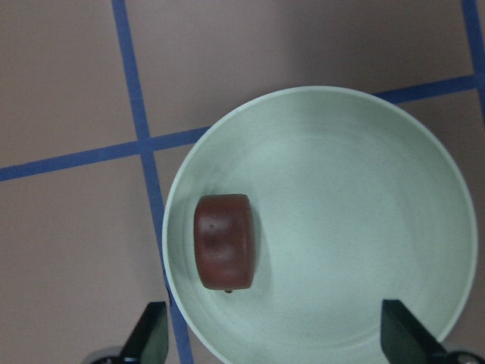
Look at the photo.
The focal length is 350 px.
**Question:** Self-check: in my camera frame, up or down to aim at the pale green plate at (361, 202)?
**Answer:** up

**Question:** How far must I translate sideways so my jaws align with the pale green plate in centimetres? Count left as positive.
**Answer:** -6.8

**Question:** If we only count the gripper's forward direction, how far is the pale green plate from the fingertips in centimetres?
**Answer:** 8.6

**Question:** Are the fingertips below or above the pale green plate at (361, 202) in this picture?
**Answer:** below

